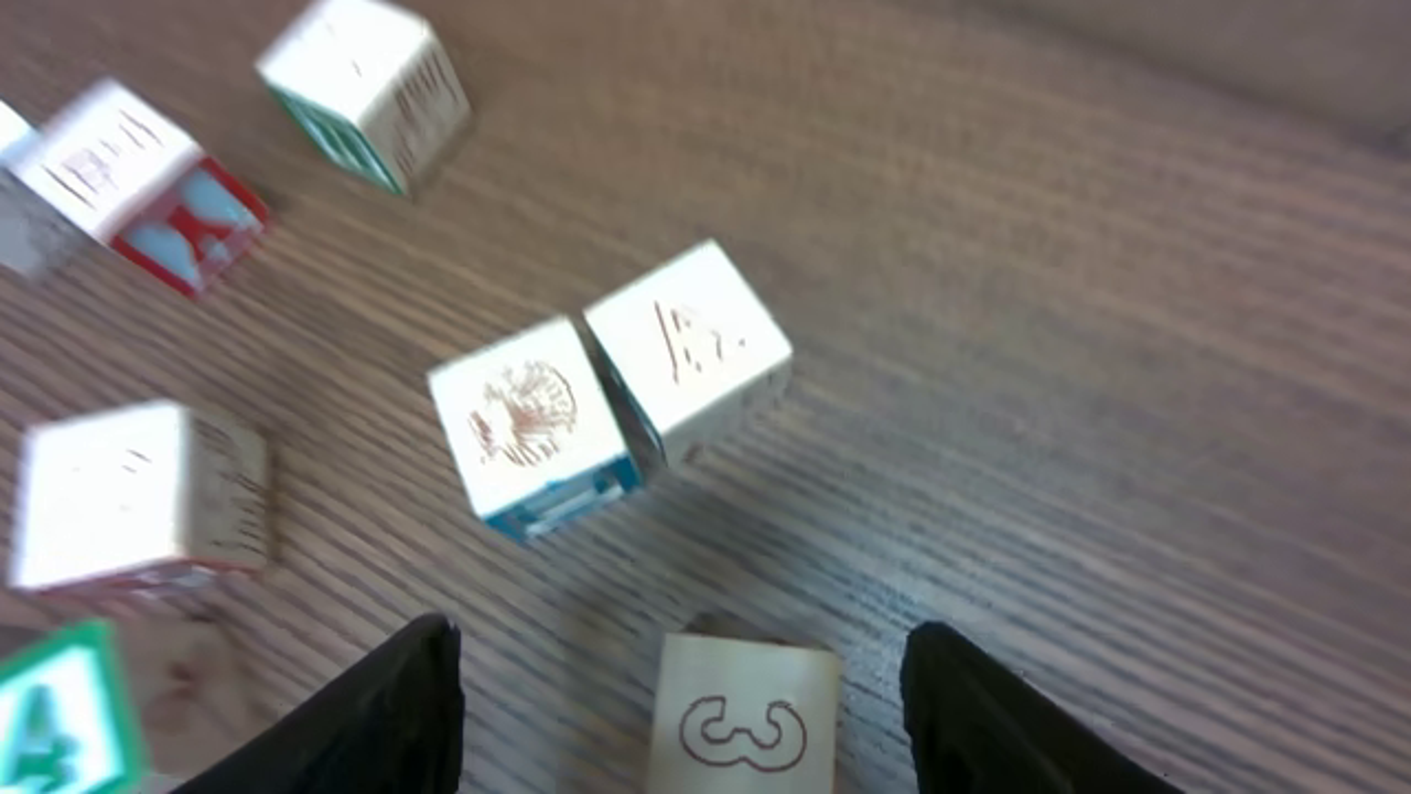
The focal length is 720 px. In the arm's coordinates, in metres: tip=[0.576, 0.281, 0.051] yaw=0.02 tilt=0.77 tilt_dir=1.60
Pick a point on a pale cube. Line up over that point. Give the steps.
Pale cube: at (746, 693)
Where the gripper would land: (699, 655)
Offset right in the image ≈ 0.008 m
Offset up in the image ≈ -0.006 m
Image right, in the arm's axes = (cos(yaw), sin(yaw)) = (cos(0.02), sin(0.02)) = (1.000, 0.020)
Image up, in the arm's axes = (-sin(yaw), cos(yaw)) = (-0.020, 1.000)
Move = offset right * image right + offset up * image up = 0.008 * (1.000, 0.020) + (-0.006) * (-0.020, 1.000) = (0.008, -0.006) m
Target = tip + move = (0.576, 0.281) + (0.008, -0.006) = (0.584, 0.275) m
Distance to move = sqrt(0.008^2 + (-0.006)^2) = 0.010 m
Lined up to begin with (within 0.02 m)? 0.010 < 0.02, so yes
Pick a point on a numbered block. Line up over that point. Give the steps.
Numbered block: at (693, 342)
Where the gripper would land: (699, 655)
Offset right in the image ≈ -0.002 m
Offset up in the image ≈ 0.057 m
Image right, in the arm's axes = (cos(yaw), sin(yaw)) = (cos(0.02), sin(0.02)) = (1.000, 0.020)
Image up, in the arm's axes = (-sin(yaw), cos(yaw)) = (-0.020, 1.000)
Move = offset right * image right + offset up * image up = -0.002 * (1.000, 0.020) + 0.057 * (-0.020, 1.000) = (-0.003, 0.057) m
Target = tip + move = (0.576, 0.281) + (-0.003, 0.057) = (0.573, 0.338) m
Distance to move = sqrt((-0.003)^2 + 0.057^2) = 0.057 m
Lined up to begin with (within 0.02 m)? 0.057 >= 0.02, so no
